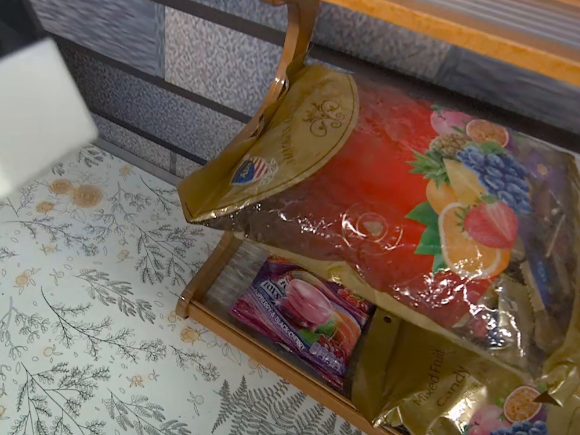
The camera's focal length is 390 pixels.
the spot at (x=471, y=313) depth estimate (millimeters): 258
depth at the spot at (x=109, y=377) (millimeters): 341
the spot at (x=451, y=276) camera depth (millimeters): 258
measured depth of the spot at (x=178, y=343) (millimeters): 385
